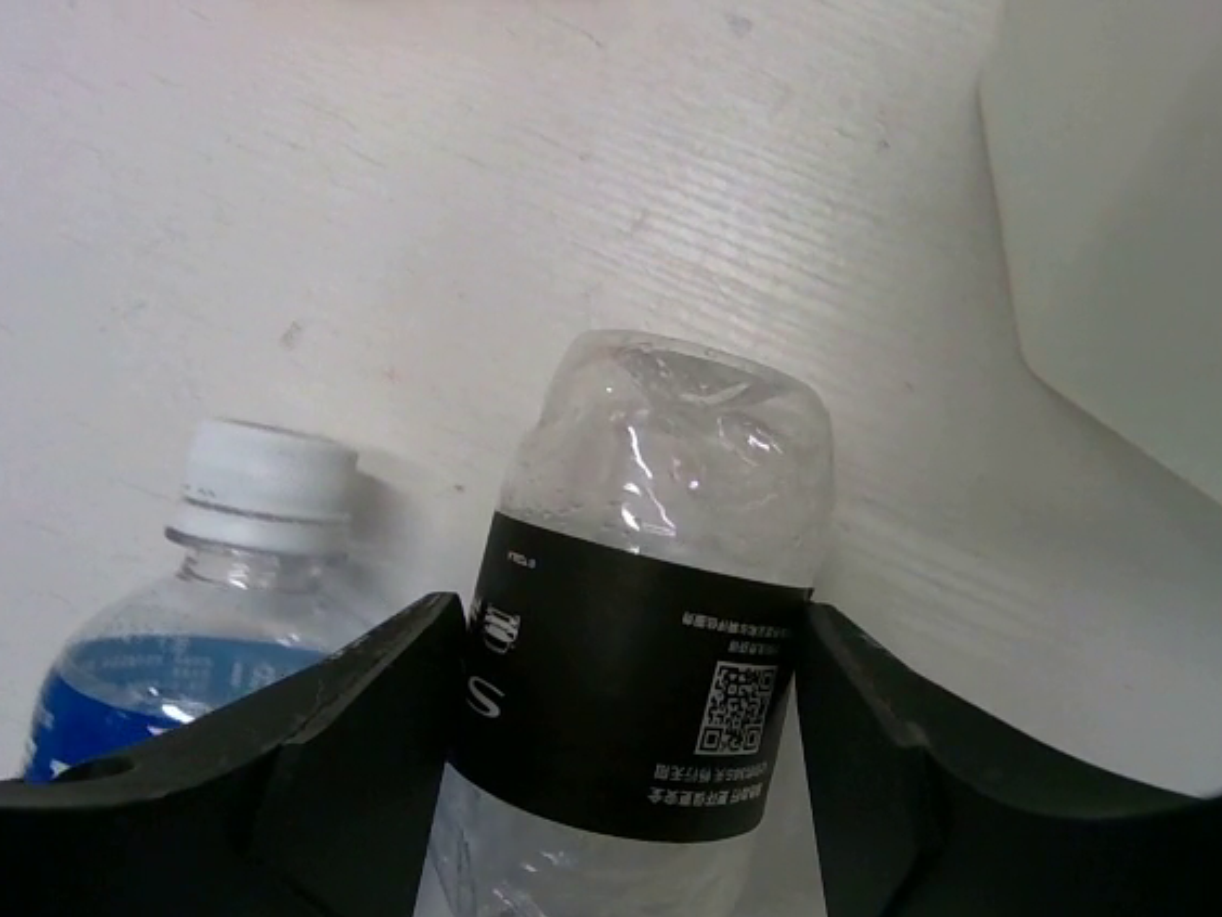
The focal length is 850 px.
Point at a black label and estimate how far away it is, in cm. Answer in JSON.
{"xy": [640, 707], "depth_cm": 12.8}
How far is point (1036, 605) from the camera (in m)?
0.175
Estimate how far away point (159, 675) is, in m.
0.155
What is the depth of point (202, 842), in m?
0.068
